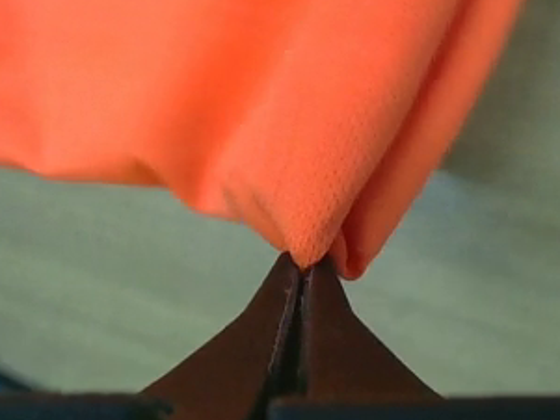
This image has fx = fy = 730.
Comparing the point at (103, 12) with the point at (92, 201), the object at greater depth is the point at (92, 201).
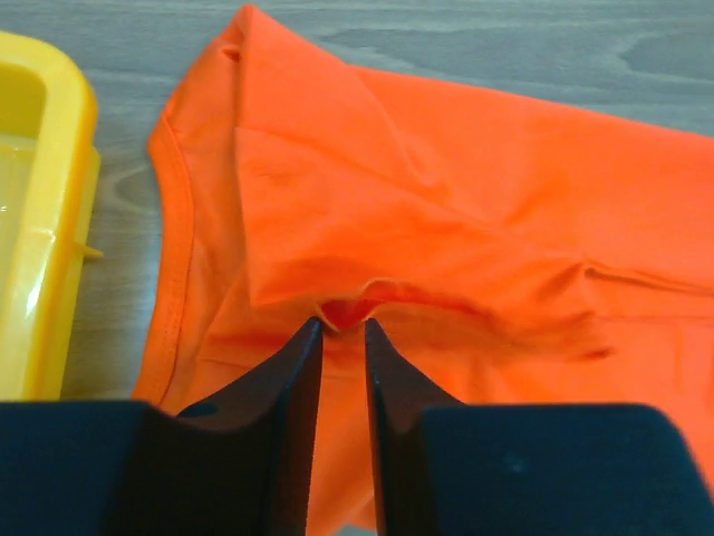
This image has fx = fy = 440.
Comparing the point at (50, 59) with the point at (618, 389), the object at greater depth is the point at (618, 389).
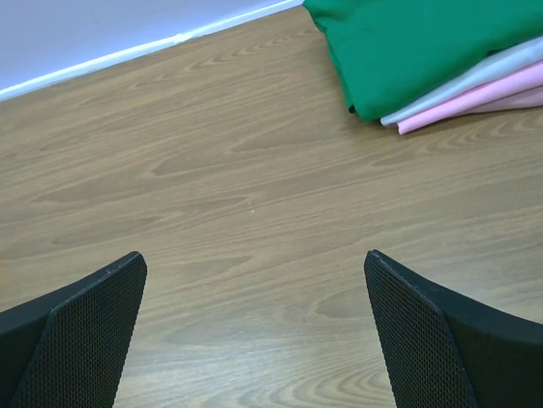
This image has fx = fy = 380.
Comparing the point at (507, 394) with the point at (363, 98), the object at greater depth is the point at (363, 98).
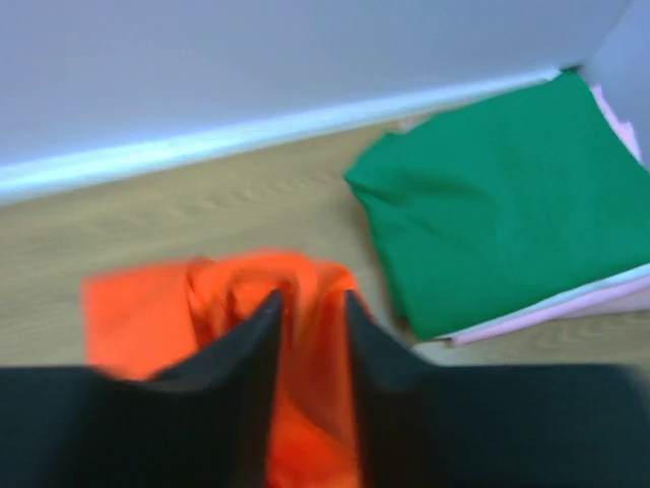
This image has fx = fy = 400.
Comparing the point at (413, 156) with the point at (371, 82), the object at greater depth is the point at (371, 82).
